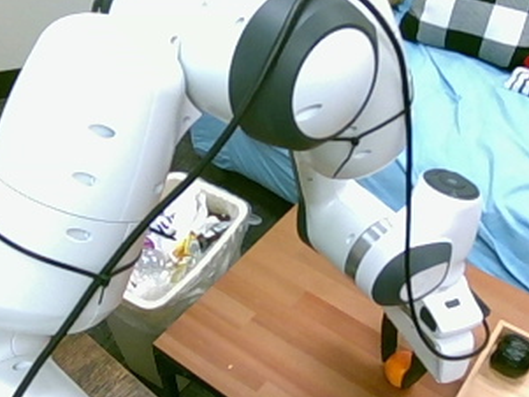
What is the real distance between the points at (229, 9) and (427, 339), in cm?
58.7
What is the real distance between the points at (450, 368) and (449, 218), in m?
0.20
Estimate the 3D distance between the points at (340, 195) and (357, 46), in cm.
40.5
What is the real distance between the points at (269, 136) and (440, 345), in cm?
51.1
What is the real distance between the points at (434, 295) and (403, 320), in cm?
9.8
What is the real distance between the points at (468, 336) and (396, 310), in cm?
12.2
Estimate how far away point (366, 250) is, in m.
0.77
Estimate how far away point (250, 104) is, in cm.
42.1
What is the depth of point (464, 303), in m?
0.85
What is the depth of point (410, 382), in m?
0.97
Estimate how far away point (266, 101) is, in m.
0.41
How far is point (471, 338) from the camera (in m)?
0.86
